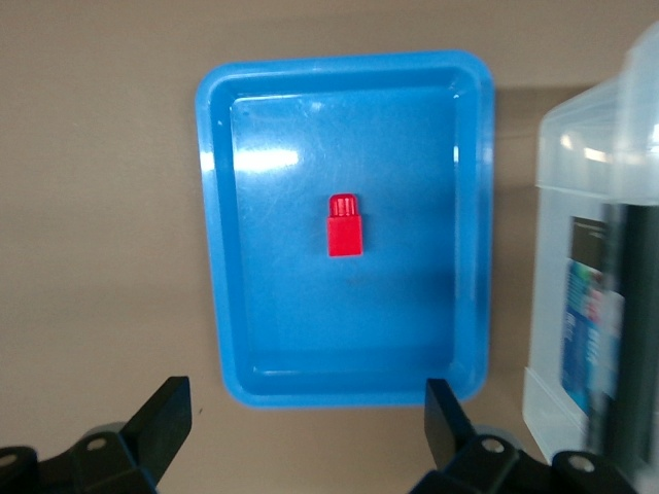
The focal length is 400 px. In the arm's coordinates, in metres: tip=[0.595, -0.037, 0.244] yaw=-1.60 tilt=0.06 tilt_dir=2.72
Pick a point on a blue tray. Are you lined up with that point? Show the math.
Blue tray: pixel (222, 258)
Where the gripper would land: (328, 277)
Gap right in the image ≈ -0.101 m
Gap up in the image ≈ 0.024 m
Image right, in the arm's axes = (cos(yaw), sin(yaw)) = (cos(-1.60), sin(-1.60)) = (-0.029, -1.000)
Image up, in the arm's axes = (-sin(yaw), cos(yaw)) = (1.000, -0.029)
Move = gap right × image right + gap up × image up = -0.101 × (-0.029, -1.000) + 0.024 × (1.000, -0.029) = (0.027, 0.100) m
Target = tip + move = (0.595, -0.037) + (0.027, 0.100) = (0.622, 0.063) m
Distance to move = √(0.027² + 0.100²) = 0.104 m
Lined up (within 0.02 m)? 0.104 ≥ 0.02, so no
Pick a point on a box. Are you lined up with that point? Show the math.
Box: pixel (582, 153)
Where the gripper would land: (328, 277)
Gap right in the image ≈ 0.191 m
Gap up in the image ≈ 0.111 m
Image right, in the arm's axes = (cos(yaw), sin(yaw)) = (cos(-1.60), sin(-1.60)) = (-0.029, -1.000)
Image up, in the arm's axes = (-sin(yaw), cos(yaw)) = (1.000, -0.029)
Move = gap right × image right + gap up × image up = 0.191 × (-0.029, -1.000) + 0.111 × (1.000, -0.029) = (0.105, -0.194) m
Target = tip + move = (0.595, -0.037) + (0.105, -0.194) = (0.700, -0.231) m
Distance to move = √(0.105² + (-0.194)²) = 0.221 m
Lined up (within 0.02 m)? 0.221 ≥ 0.02, so no
